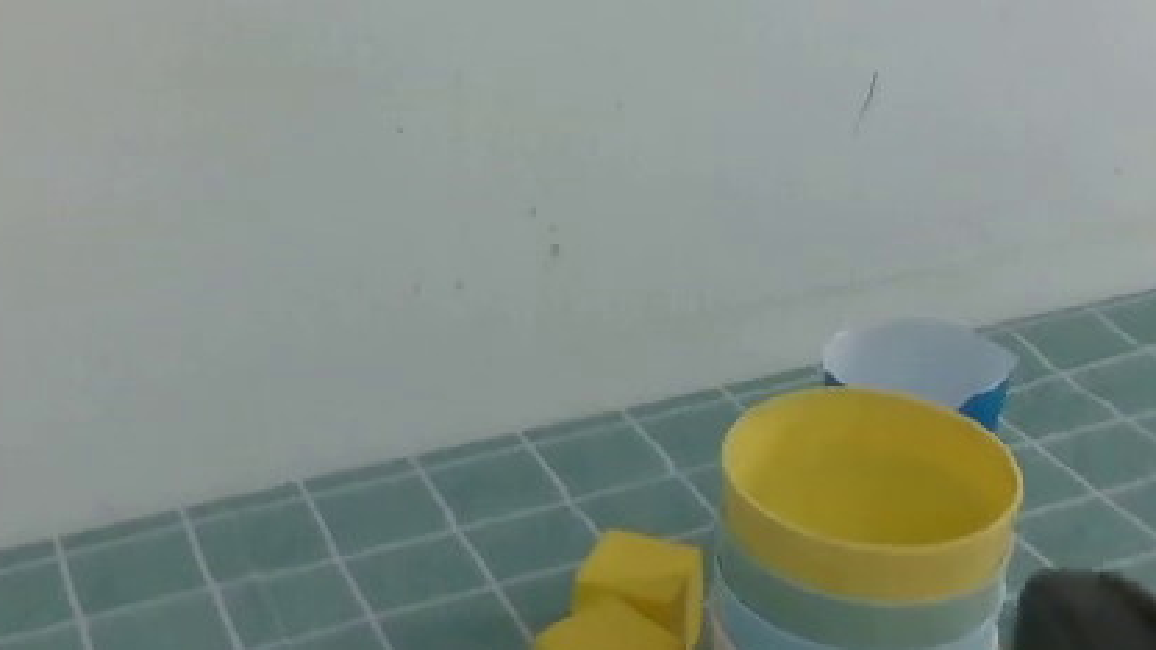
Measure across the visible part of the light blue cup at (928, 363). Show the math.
Real size ≈ 5.5 cm
Edges: (833, 338), (1008, 385)
Size in pixels = √((1008 − 833)² + (385 − 338)²) = 181 px
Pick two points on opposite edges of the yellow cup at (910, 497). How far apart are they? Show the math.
Real size ≈ 7.5 cm
Edges: (726, 481), (1019, 507)
Size in pixels = √((1019 − 726)² + (507 − 481)²) = 294 px
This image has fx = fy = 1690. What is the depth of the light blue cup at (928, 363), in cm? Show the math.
Depth = focal length × real size ÷ size in pixels = 1690 × 5.5 ÷ 181 = 51.4 cm
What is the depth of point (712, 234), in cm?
73.6
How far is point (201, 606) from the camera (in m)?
0.624
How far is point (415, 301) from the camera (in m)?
0.692
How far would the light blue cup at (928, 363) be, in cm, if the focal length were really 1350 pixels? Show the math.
Depth = focal length × real size ÷ size in pixels = 1350 × 5.5 ÷ 181 = 41.0 cm
